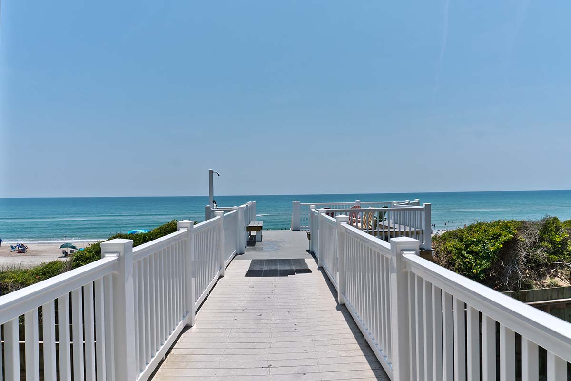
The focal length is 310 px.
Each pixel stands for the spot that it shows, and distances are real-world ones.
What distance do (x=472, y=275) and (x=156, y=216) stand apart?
5094 cm

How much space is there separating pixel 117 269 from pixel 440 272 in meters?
1.92

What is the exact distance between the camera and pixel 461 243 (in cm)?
775

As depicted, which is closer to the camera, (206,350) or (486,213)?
(206,350)

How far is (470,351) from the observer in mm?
1309

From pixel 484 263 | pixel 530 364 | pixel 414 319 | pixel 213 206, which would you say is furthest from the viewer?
pixel 213 206

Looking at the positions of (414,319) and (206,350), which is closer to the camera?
(414,319)

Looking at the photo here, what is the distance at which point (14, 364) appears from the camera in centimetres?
115

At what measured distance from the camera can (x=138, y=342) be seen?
2264 millimetres

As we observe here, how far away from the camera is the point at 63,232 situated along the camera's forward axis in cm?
3691

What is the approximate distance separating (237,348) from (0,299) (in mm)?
2386

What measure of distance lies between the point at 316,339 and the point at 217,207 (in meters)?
7.07

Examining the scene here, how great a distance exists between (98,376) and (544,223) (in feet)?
35.0

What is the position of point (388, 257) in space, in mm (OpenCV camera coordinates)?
(785, 509, 2326)

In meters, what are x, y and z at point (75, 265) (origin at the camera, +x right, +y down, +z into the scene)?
(-3.84, 1.36, 5.58)

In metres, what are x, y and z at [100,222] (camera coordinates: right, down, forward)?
(-26.33, 4.57, 43.50)

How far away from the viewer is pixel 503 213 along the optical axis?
47844mm

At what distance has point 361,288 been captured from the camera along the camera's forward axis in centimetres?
327

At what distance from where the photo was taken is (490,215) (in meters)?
46.5

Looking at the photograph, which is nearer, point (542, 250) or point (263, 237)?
point (542, 250)

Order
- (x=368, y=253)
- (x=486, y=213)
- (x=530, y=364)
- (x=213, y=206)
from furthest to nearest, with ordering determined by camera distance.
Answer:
(x=486, y=213) → (x=213, y=206) → (x=368, y=253) → (x=530, y=364)

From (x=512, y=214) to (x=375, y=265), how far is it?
54.7 meters

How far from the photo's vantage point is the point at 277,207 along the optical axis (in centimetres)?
6525
